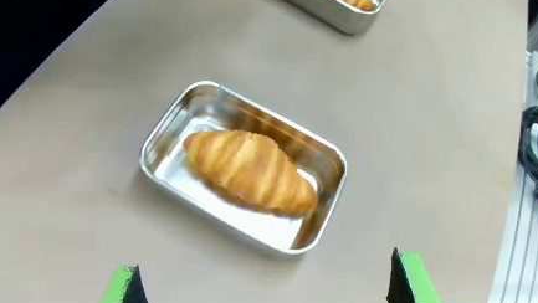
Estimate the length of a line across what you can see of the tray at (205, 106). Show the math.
True span ≈ 19.3 cm
Edges: (160, 122), (329, 213)
Span in the image = √((329 - 160)² + (213 - 122)²) = 192 px
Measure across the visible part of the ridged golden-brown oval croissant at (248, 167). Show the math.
True span ≈ 14.4 cm
Edges: (184, 142), (315, 194)
Span in the image = √((315 - 184)² + (194 - 142)²) = 141 px
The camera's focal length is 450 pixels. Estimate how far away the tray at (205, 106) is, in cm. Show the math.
Depth = focal length × true span / span in the image = 450 × 19.3 / 192 = 45.2 cm
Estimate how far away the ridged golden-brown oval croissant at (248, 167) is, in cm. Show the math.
Depth = focal length × true span / span in the image = 450 × 14.4 / 141 = 46.0 cm
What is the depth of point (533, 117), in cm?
78.3
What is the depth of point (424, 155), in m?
0.545
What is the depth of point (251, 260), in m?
0.436
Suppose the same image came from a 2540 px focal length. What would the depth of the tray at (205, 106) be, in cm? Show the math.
Depth = focal length × true span / span in the image = 2540 × 19.3 / 192 = 255.3 cm
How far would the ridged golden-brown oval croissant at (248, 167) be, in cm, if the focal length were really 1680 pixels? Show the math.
Depth = focal length × true span / span in the image = 1680 × 14.4 / 141 = 171.6 cm
